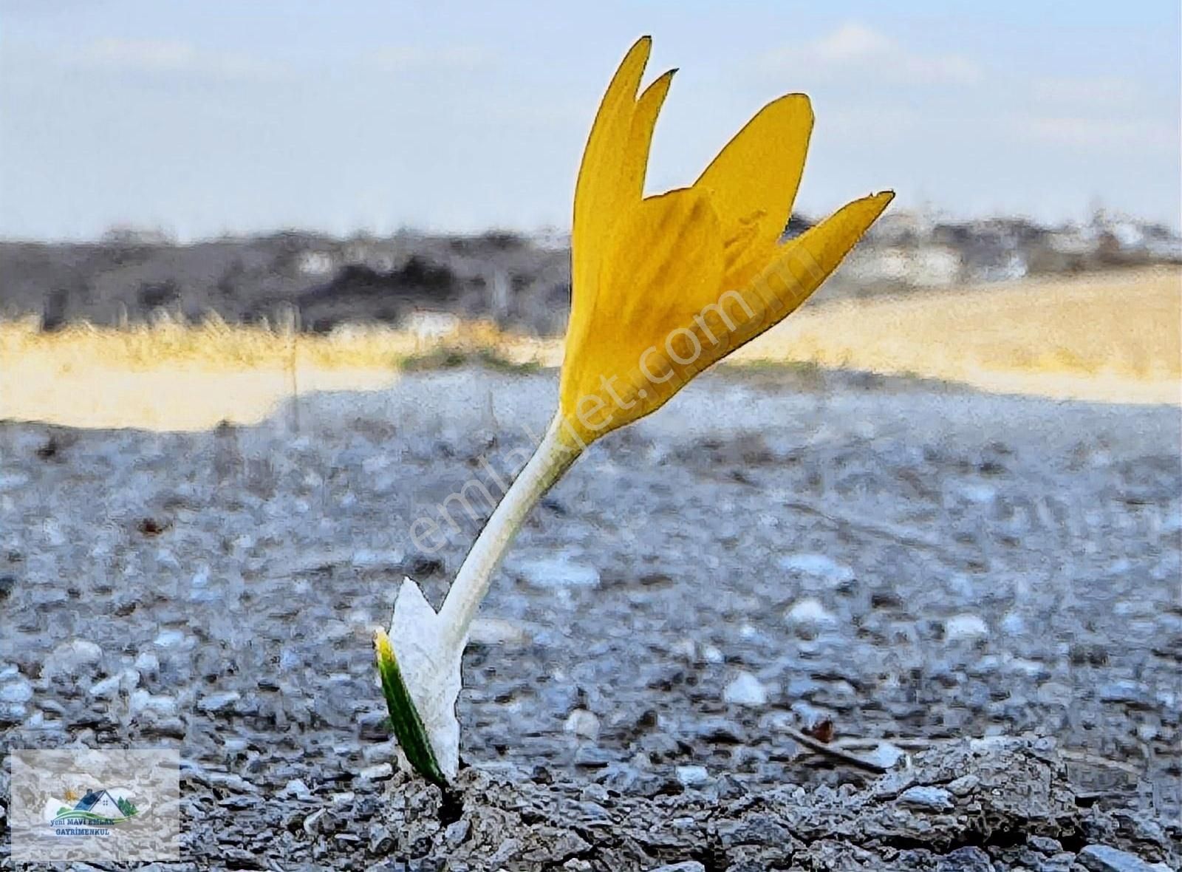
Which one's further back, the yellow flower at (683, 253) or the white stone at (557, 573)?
the white stone

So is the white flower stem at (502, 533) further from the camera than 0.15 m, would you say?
yes

